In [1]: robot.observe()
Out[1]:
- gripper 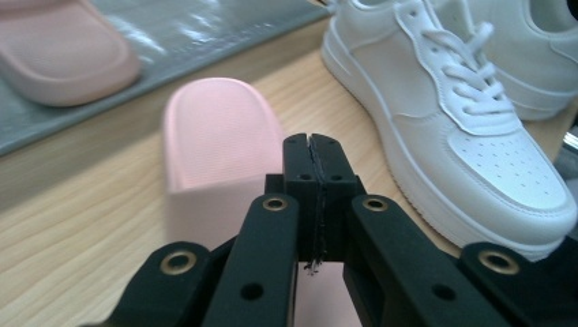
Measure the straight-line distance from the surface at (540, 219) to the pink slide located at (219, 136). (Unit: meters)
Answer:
0.206
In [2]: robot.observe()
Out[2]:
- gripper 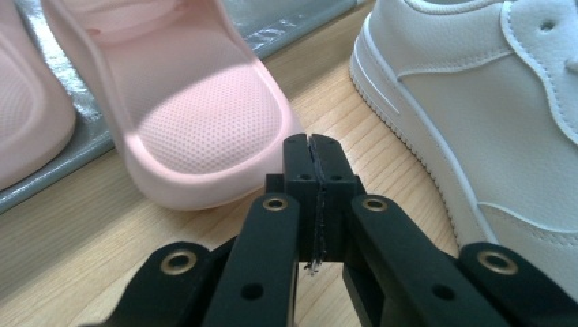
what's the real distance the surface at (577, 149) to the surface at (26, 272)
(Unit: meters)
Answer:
0.233
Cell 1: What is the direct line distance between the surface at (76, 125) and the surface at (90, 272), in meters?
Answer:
0.119
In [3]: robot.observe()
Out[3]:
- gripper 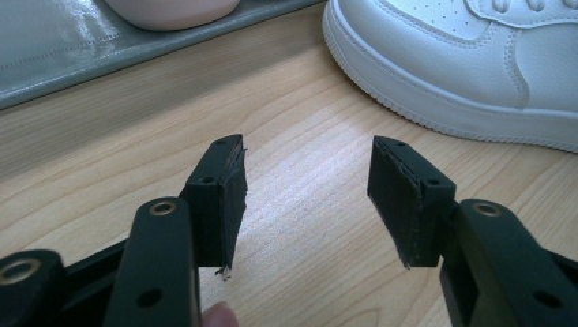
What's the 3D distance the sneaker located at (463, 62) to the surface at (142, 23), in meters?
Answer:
0.198
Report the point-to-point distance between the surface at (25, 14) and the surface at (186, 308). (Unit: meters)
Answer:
0.245
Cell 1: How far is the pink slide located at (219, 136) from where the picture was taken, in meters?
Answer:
0.208
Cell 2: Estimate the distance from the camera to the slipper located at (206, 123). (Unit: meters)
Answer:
0.136
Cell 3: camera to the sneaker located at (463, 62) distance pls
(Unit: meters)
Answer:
0.169
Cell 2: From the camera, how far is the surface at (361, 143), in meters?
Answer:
0.193
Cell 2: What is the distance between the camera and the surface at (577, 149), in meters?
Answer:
0.101
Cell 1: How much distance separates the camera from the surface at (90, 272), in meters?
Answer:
0.170
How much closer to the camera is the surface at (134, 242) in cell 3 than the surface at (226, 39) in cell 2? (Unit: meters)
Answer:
0.115
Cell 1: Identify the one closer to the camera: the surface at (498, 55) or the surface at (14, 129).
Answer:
surface at (14, 129)
